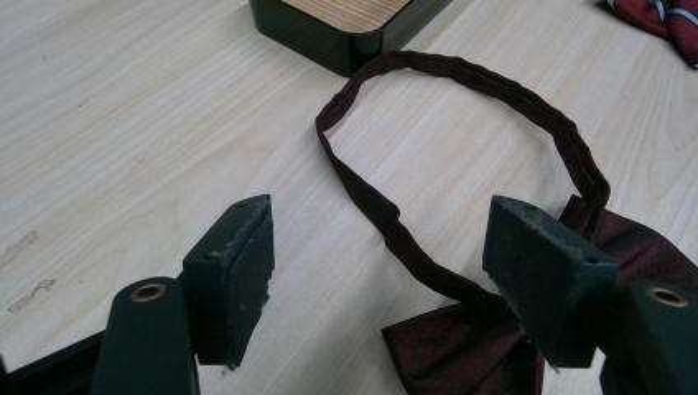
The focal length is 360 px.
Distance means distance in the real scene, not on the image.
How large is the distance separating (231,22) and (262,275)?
0.210 meters

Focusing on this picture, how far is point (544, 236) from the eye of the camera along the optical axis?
7.6 centimetres

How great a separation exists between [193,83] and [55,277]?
0.121 metres

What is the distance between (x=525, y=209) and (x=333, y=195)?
9.8 centimetres

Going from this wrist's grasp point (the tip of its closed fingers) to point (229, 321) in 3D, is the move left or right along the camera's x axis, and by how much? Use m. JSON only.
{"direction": "left", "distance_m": 0.033}

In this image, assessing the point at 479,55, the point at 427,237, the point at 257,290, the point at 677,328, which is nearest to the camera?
the point at 677,328

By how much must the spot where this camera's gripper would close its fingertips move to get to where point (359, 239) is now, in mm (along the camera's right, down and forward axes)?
(-5, 13, 48)

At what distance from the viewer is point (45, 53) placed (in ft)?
0.717

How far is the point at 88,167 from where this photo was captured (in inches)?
6.99

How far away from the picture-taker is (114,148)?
184 mm

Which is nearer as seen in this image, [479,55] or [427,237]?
[427,237]

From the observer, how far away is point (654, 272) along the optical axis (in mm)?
136

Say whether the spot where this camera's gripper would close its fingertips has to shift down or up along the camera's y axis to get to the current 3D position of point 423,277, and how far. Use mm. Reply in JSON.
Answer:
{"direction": "down", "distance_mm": 27}

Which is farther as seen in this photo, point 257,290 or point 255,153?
point 255,153

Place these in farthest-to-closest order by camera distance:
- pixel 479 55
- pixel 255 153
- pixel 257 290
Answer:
pixel 479 55 > pixel 255 153 > pixel 257 290

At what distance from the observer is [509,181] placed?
0.581 feet

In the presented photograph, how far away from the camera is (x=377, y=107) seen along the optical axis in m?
0.200

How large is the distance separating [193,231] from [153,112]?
0.264 feet

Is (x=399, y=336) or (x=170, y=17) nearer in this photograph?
(x=399, y=336)

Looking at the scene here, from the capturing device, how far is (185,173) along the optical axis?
0.177 metres

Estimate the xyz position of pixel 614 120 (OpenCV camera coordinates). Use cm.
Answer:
(15.0, -4.3, 19.8)

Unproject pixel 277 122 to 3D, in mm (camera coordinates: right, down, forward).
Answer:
(-38, -40, 194)

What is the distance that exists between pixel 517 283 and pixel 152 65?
0.752 feet

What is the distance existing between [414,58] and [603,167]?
0.117 metres

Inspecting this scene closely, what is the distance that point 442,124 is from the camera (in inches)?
7.68

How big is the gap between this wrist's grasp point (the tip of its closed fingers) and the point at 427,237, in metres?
0.057

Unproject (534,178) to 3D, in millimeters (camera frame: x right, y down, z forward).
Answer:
(94, -9, 178)
